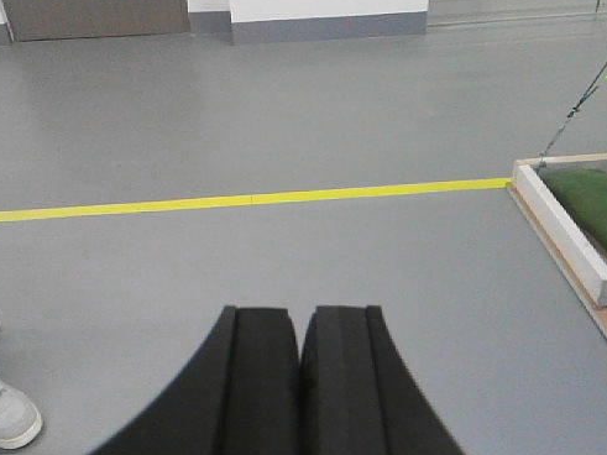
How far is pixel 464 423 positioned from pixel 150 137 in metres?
1.485

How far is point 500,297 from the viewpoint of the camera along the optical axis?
1404 millimetres

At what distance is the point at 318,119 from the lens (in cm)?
221.9

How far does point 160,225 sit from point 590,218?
1.121 metres

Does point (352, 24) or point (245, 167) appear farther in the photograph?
point (352, 24)

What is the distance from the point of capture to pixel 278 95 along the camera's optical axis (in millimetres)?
2410

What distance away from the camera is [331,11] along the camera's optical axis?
2.862 meters

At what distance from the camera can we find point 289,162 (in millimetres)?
1968

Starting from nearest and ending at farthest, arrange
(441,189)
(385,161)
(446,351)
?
(446,351), (441,189), (385,161)

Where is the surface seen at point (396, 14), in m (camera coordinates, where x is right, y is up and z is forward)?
(0.442, 1.020, 2.880)

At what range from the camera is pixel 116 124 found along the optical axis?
2269 millimetres

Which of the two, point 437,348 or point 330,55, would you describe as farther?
point 330,55

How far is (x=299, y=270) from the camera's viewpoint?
4.994 feet

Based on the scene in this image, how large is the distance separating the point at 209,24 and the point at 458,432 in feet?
8.294

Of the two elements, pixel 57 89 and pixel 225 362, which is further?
pixel 57 89

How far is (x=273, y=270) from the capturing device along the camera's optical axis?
1528 mm

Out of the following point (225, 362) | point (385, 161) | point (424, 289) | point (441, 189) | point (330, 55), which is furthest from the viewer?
point (330, 55)

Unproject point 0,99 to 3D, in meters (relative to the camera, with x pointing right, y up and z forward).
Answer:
(-1.254, 0.531, 2.526)

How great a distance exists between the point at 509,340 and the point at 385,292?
29.0 centimetres

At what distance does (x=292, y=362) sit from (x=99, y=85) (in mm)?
2691

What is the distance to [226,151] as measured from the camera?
204.6cm

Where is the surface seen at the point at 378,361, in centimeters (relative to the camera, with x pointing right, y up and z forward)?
(1.4, -2.4, 11.3)

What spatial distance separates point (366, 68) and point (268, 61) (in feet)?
1.500
